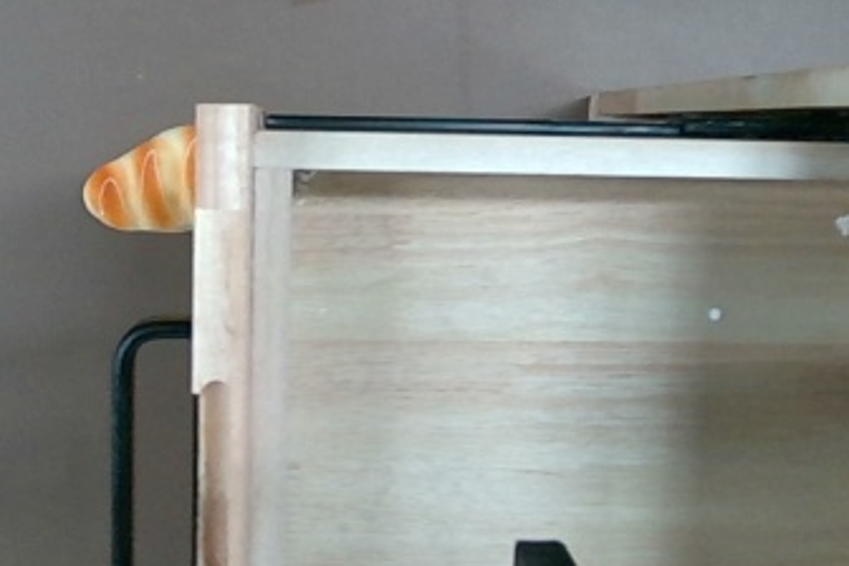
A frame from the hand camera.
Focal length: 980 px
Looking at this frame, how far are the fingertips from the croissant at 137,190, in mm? ~429 millimetres
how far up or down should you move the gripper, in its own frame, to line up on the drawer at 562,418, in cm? Down by 7.8 centimetres
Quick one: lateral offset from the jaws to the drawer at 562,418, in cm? Right by 12.7 centimetres
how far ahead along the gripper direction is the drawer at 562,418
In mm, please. ~235 millimetres
